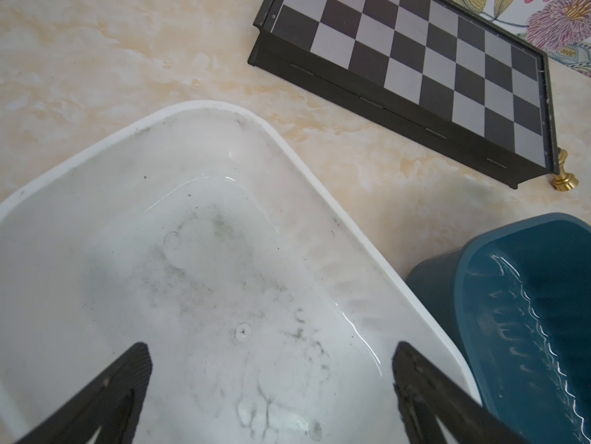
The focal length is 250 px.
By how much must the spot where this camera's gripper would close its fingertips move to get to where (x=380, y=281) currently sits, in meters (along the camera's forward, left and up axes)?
(0.059, -0.059, 0.016)

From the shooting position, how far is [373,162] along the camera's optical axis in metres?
0.247

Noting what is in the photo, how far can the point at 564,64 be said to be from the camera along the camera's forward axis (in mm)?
395

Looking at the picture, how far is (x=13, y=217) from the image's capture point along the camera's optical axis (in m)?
0.101

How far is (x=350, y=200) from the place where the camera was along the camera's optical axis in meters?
0.228

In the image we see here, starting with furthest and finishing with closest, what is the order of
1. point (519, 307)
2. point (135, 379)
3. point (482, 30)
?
point (482, 30) > point (519, 307) > point (135, 379)

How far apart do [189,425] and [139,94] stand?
229mm

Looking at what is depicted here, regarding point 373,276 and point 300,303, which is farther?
point 300,303

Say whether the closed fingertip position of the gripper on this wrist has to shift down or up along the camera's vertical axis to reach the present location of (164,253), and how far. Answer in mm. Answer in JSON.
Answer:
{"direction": "up", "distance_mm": 28}

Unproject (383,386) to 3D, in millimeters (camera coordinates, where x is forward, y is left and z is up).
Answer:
(195, -65, -115)

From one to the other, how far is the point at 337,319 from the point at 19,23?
33.4cm

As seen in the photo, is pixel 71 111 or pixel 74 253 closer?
pixel 74 253

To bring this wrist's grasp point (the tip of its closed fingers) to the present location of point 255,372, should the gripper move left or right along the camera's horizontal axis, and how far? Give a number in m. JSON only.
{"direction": "left", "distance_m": 0.019}

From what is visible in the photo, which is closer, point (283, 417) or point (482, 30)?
point (283, 417)

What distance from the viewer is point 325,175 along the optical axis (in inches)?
8.93

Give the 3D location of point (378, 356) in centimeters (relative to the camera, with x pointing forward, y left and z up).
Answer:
(19.8, -6.2, -9.6)

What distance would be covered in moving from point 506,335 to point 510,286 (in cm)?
4.2

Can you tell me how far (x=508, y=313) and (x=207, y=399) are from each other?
0.263 meters

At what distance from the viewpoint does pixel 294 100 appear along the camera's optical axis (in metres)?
0.237

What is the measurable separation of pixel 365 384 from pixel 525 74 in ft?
1.126

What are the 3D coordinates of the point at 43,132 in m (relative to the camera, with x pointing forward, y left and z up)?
(0.163, 0.184, 0.061)

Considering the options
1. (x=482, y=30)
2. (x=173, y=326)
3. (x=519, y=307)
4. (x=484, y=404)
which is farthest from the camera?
(x=482, y=30)

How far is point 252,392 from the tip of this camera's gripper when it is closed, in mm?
93

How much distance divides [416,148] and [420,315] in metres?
0.179

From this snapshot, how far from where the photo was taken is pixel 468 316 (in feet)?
0.753

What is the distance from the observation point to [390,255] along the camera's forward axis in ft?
0.746

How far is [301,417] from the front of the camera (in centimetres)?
17.2
